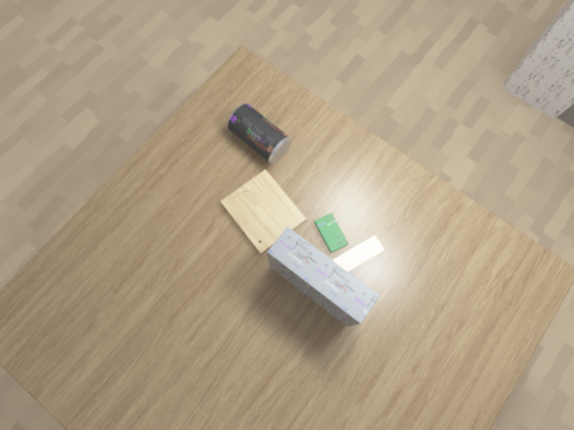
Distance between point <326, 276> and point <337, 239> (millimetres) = 163
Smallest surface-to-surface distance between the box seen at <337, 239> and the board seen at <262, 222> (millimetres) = 16
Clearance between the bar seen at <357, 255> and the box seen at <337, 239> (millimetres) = 11
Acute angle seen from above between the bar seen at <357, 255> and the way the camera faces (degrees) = 59
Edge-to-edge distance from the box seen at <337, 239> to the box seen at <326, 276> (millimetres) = 39
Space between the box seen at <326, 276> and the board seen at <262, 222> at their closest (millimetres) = 17
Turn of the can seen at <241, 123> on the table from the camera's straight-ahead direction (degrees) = 49
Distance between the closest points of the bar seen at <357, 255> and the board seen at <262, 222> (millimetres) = 92
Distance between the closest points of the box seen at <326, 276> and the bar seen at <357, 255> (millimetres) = 6
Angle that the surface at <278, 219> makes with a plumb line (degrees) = 90
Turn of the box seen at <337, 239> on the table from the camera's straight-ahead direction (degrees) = 27
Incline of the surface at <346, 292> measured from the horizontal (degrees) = 0
